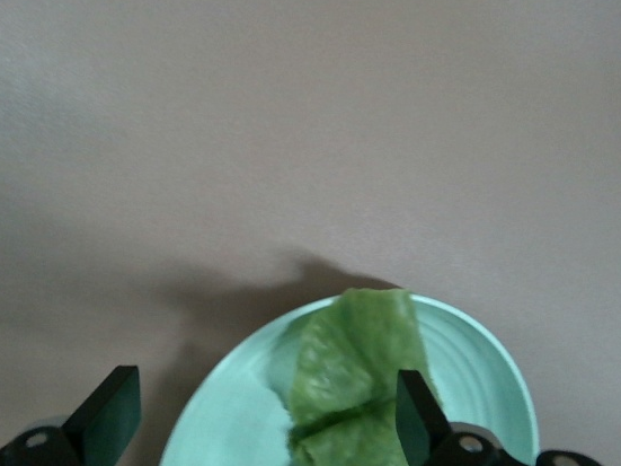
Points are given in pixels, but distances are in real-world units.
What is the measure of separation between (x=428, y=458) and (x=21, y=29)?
0.22m

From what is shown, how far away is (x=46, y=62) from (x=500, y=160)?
0.758 ft

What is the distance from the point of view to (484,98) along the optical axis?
241mm

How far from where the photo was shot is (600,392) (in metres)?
0.27

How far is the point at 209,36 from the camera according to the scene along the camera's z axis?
7.80 inches

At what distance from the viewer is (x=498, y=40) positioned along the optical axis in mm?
241

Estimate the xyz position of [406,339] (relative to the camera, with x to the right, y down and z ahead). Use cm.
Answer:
(4.1, 4.6, 19.0)

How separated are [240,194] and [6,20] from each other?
0.398 feet

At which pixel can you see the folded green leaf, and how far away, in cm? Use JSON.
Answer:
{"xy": [352, 384], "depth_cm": 20.0}

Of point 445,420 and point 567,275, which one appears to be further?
point 567,275

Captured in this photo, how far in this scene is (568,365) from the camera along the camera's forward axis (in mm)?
265

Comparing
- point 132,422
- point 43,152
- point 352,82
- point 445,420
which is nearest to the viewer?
point 445,420

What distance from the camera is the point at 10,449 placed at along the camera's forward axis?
0.336 feet

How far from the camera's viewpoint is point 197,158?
7.92 inches

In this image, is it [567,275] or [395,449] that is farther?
[567,275]

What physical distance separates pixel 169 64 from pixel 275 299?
0.12 m

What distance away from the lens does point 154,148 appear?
195 millimetres

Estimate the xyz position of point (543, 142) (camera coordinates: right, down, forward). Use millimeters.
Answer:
(134, -52, 253)

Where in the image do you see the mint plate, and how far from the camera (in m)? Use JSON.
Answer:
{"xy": [473, 368], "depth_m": 0.223}
